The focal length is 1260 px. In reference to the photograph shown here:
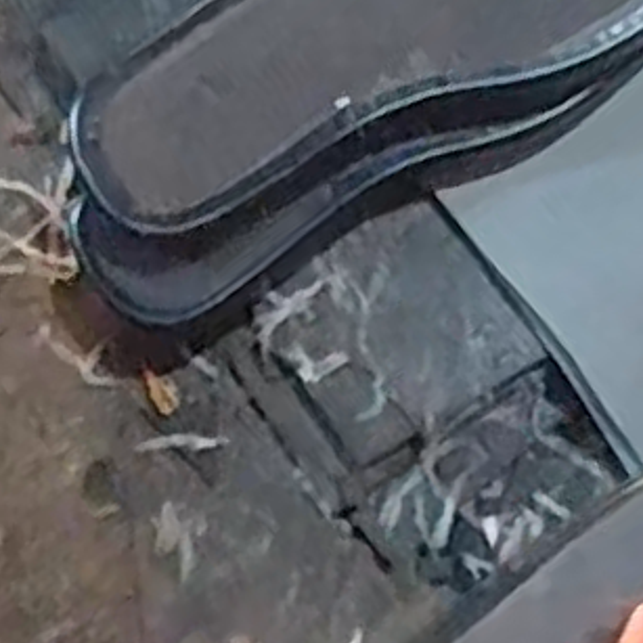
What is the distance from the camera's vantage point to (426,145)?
479mm

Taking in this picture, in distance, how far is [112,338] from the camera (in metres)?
0.516

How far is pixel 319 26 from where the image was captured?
0.465 meters

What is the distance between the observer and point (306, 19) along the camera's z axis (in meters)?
0.465

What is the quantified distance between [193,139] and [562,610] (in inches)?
8.39

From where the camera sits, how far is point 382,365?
0.509 metres

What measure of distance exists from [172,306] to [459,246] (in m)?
0.117

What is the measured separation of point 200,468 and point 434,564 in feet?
0.335

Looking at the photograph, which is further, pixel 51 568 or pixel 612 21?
pixel 51 568

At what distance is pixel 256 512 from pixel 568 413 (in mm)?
135

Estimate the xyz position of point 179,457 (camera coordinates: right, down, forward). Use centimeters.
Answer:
(-5.7, 5.4, 50.9)

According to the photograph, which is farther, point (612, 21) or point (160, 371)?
point (160, 371)

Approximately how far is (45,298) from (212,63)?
12.8cm

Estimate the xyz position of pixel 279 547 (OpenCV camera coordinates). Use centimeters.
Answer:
(-1.7, 9.0, 50.9)

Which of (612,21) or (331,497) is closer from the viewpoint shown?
(612,21)

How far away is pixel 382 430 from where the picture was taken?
19.73 inches

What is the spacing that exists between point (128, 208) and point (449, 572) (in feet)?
0.638

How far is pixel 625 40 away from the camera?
0.466 meters

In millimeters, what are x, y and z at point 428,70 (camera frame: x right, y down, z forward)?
(40, -93, 462)

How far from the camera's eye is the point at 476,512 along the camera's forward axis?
51.8cm

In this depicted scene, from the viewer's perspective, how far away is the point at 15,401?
520mm
